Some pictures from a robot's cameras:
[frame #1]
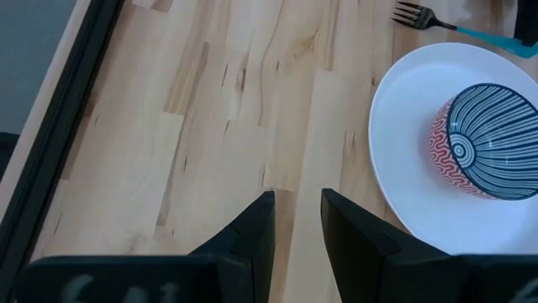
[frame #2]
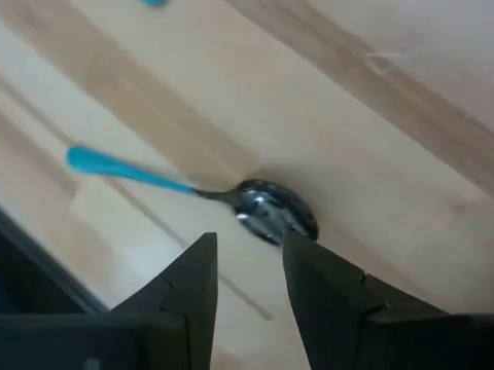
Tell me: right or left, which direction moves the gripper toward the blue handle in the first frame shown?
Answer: right
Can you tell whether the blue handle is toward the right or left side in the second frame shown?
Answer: left
